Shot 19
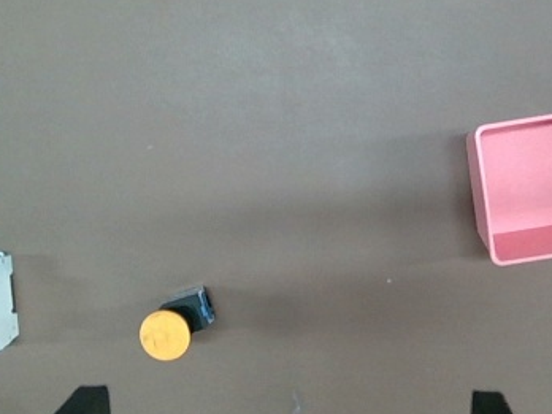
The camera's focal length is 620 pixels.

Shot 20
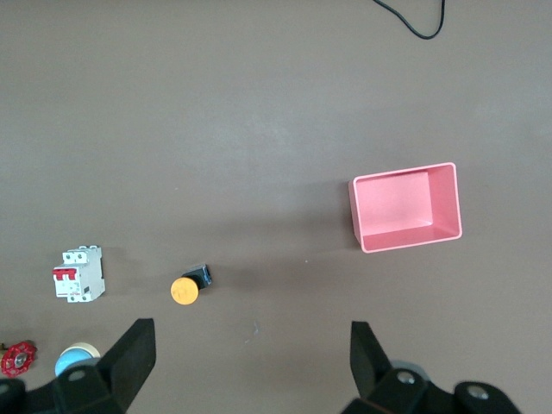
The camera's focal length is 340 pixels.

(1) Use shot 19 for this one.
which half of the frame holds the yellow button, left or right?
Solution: left
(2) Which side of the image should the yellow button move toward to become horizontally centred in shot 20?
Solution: right
